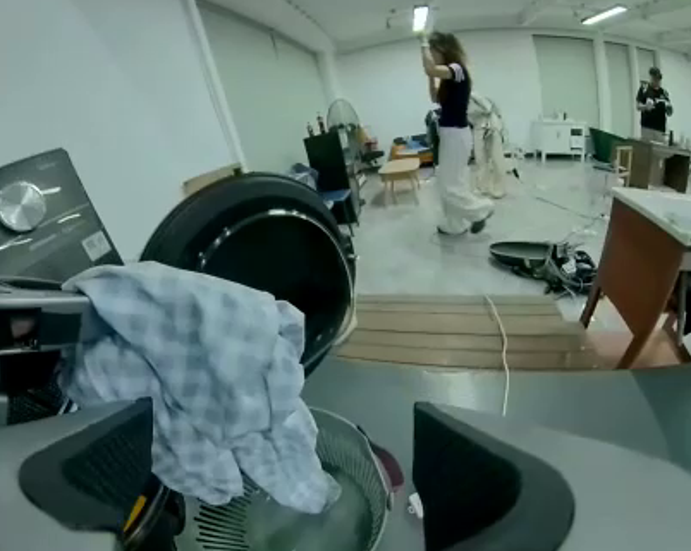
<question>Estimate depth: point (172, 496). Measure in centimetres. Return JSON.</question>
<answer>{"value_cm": 33.3}</answer>
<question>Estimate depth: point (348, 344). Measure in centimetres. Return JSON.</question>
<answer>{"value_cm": 113.0}</answer>
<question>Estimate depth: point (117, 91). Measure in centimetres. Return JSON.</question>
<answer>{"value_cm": 82.4}</answer>
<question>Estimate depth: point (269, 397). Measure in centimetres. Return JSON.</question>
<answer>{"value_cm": 16.6}</answer>
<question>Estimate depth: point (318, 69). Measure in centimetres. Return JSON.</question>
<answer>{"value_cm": 416.0}</answer>
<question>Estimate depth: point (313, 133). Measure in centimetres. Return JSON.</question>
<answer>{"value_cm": 289.5}</answer>
